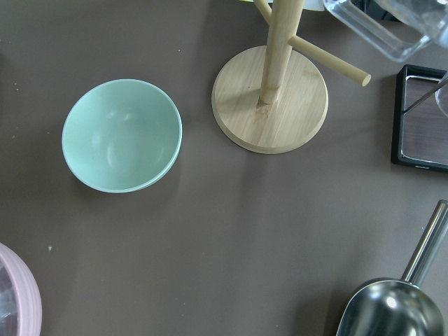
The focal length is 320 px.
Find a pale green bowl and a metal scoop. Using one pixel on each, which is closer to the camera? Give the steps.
Pale green bowl: at (122, 134), depth: about 40.7 cm
Metal scoop: at (392, 316), depth: about 33.7 cm
Comparison: 33.7 < 40.7
Closer: metal scoop
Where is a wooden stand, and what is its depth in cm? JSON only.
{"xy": [269, 99], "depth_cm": 39.9}
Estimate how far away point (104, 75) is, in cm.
44.4
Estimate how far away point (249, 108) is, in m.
0.412
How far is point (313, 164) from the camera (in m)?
0.403
